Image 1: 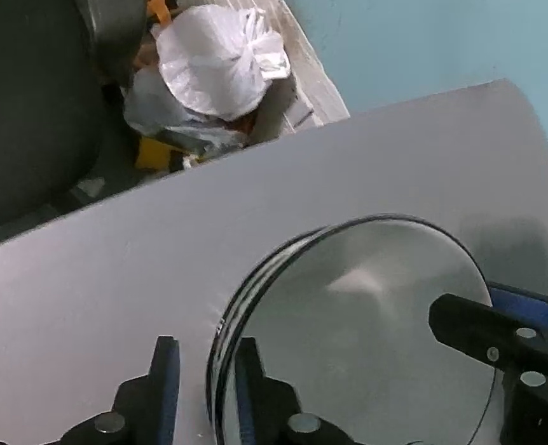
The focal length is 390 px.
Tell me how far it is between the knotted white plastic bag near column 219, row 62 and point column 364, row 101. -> 8.7in
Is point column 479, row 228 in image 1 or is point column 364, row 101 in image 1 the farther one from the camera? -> point column 364, row 101 in image 1
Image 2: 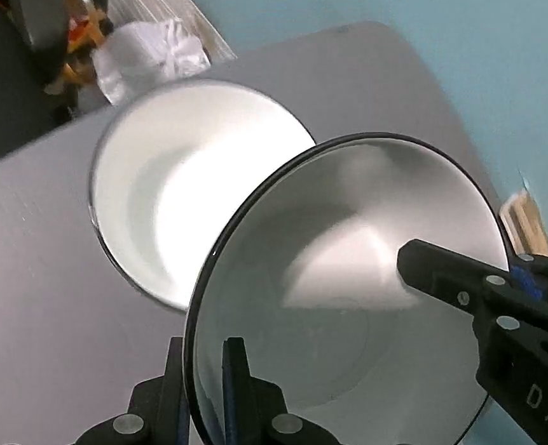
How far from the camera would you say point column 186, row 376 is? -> 3.4in
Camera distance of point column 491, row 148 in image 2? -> 13.6in
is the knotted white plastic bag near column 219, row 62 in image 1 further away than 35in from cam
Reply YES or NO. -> NO
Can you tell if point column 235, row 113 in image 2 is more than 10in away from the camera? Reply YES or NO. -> NO
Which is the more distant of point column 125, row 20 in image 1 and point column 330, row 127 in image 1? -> point column 125, row 20 in image 1
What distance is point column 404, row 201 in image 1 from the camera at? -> 8.6in
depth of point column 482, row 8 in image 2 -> 10.8in
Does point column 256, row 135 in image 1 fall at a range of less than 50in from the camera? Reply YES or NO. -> YES
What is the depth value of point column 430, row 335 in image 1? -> 6.0in
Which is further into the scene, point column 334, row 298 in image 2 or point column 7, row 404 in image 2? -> point column 7, row 404 in image 2
